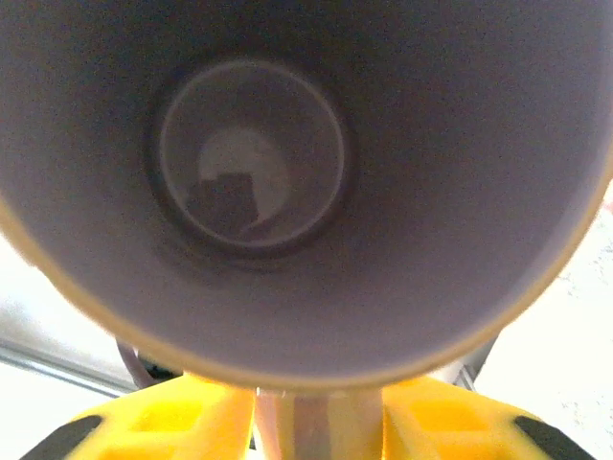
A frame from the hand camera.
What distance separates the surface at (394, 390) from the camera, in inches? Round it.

3 inches

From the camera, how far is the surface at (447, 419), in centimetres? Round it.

7 centimetres

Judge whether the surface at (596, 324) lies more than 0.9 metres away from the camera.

No

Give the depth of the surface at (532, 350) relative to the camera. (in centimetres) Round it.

54 centimetres

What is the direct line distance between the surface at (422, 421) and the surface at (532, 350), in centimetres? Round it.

58 centimetres

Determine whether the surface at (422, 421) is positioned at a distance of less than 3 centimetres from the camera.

No

